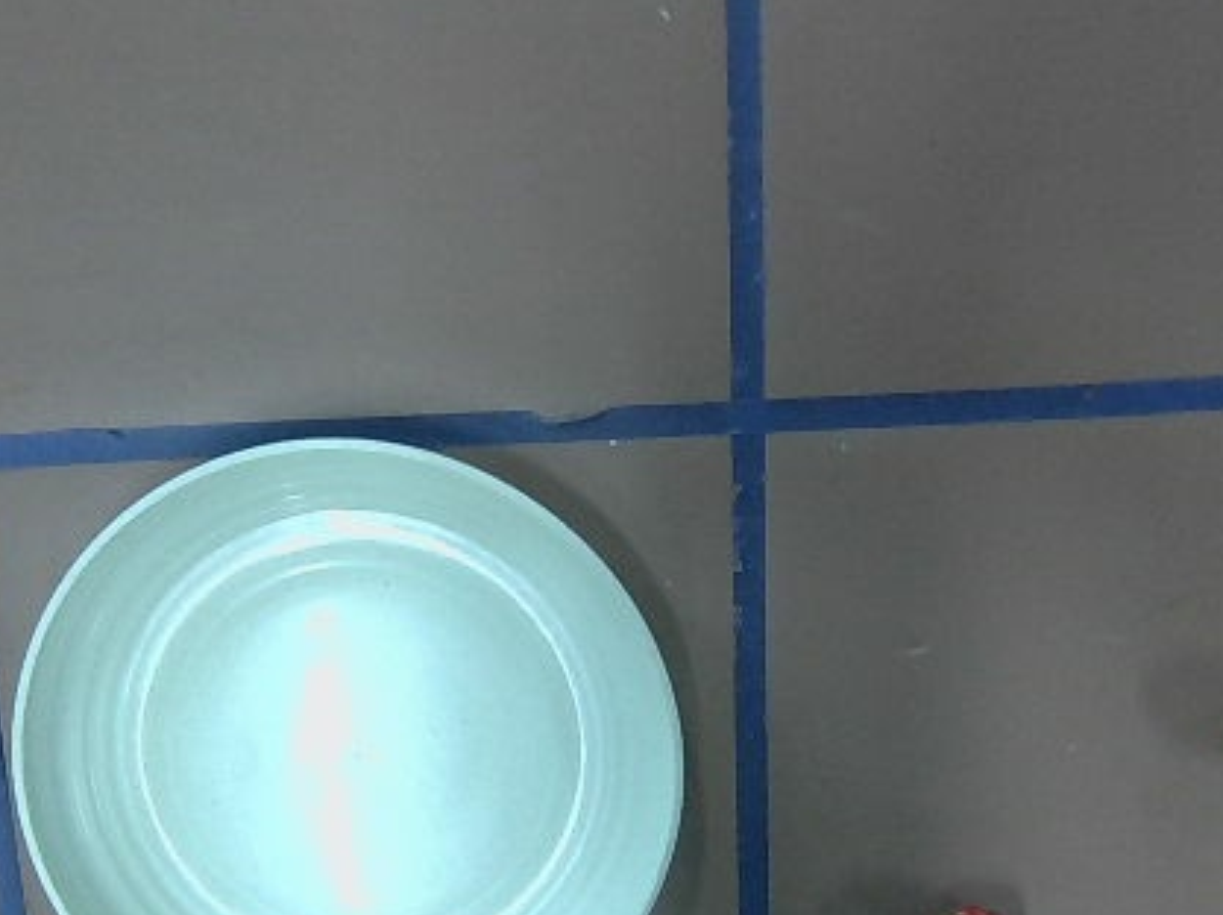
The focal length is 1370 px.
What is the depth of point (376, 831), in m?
0.429
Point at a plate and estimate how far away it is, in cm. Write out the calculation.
Location: (347, 743)
Endpoints: (51, 605), (649, 911)
Apparent size = sqrt((649 - 51)^2 + (911 - 605)^2) = 672 px
Real size ≈ 19.8 cm
Depth = focal length * real size / apparent size = 1370 * 19.8 / 672 = 40.4 cm
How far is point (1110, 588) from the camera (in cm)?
41.5
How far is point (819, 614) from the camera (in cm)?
41.9
